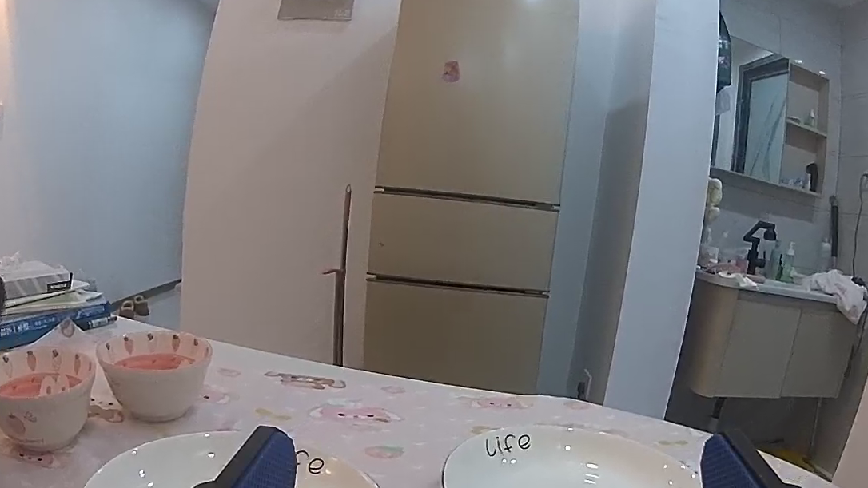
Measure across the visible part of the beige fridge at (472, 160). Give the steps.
Real size ≈ 51.6 cm
Edges: (379, 149), (562, 172)
Size in the image = sqrt((562 - 379)^2 + (172 - 149)^2) = 184 px
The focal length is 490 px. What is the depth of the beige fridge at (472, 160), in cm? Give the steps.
Depth = focal length * real size / size in the image = 490 * 51.6 / 184 = 137.4 cm
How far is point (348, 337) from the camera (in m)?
1.702
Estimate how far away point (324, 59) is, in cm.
169.8
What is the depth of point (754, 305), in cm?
153.0
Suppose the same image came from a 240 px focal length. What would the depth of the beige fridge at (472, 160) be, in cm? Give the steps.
Depth = focal length * real size / size in the image = 240 * 51.6 / 184 = 67.3 cm
